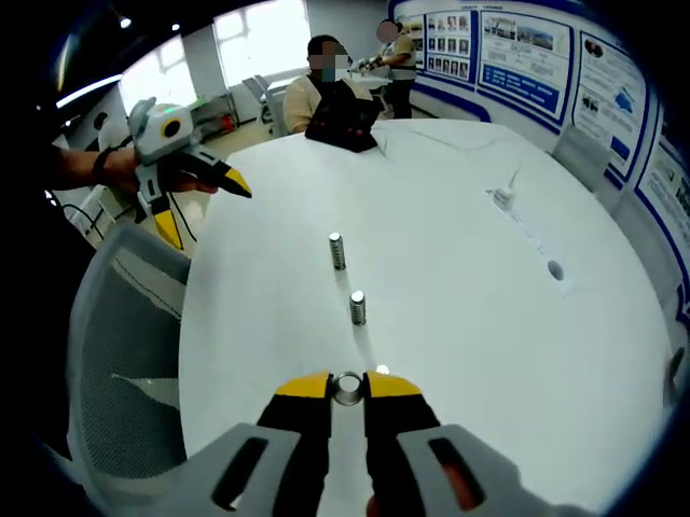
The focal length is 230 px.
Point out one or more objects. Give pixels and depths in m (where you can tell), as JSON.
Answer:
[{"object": "pins", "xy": [358, 309], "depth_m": 0.217}, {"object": "spring", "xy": [347, 387]}]

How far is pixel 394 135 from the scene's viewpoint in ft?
1.863

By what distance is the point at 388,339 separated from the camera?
9.29 inches

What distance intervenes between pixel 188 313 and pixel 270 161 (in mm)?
431

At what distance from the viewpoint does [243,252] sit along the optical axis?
32.9 cm

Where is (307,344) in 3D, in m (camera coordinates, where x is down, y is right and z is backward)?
(0.086, -0.046, -0.239)

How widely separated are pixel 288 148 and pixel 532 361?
70.8 centimetres

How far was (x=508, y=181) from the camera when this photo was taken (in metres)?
0.415

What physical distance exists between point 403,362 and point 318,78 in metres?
1.147

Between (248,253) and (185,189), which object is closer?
(185,189)

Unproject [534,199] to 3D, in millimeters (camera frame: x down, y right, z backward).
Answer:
(-154, 425, -374)

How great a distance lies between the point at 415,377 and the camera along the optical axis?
208mm

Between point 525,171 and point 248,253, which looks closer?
point 248,253

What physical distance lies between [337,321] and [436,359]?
0.118 m

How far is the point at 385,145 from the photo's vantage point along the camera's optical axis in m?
0.520

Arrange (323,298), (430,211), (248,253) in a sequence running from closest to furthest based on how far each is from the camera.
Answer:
(323,298) < (248,253) < (430,211)

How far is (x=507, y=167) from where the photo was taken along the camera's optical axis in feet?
1.504

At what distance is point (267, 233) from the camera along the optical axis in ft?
1.151
